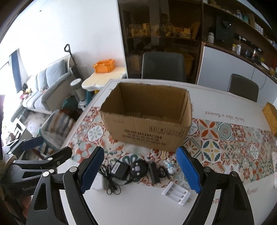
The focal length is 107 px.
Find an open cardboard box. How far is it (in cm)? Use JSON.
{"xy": [149, 119], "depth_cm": 23.3}
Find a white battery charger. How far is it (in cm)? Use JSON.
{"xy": [176, 193], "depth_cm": 23.7}
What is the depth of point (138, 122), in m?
0.248
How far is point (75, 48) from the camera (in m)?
1.364
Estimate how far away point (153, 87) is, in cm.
33.3
